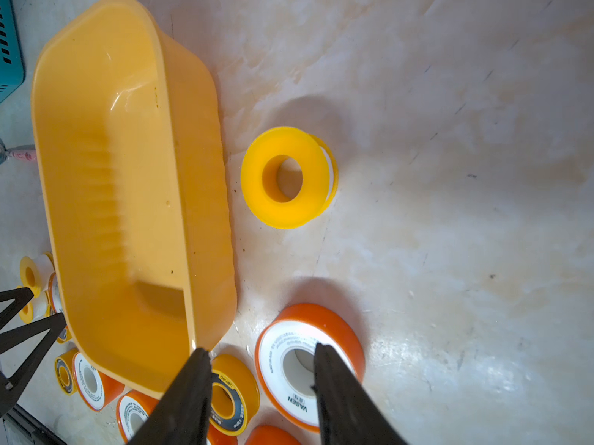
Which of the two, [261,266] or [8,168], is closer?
[261,266]

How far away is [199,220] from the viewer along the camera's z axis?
0.514ft

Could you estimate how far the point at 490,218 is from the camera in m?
0.146

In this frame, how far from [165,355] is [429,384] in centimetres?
19.5

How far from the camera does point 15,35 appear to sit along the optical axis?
0.283 meters

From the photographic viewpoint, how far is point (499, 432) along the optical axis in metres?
0.159

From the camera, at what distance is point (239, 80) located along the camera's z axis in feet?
0.607

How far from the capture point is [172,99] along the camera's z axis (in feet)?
0.447

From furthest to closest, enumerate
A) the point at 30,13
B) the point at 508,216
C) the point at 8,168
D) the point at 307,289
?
the point at 8,168 → the point at 30,13 → the point at 307,289 → the point at 508,216

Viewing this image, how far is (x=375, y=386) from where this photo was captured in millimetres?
182

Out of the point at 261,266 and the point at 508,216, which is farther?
the point at 261,266

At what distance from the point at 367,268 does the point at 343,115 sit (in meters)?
0.092

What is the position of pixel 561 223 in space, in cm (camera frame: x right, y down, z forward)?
(12.2, 0.0, 13.7)

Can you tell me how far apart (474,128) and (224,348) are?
23.6 centimetres

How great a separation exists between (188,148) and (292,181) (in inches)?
2.81

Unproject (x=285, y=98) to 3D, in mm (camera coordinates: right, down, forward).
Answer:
(-9, -80, 175)

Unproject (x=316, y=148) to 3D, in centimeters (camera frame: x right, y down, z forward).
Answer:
(1.0, -3.9, 14.7)

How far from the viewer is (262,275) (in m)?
0.203

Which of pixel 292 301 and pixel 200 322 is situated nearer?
pixel 200 322

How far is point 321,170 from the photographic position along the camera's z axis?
0.148 meters

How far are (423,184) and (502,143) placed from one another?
37 millimetres

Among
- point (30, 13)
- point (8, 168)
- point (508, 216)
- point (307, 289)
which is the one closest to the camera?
point (508, 216)

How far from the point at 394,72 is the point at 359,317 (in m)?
0.141
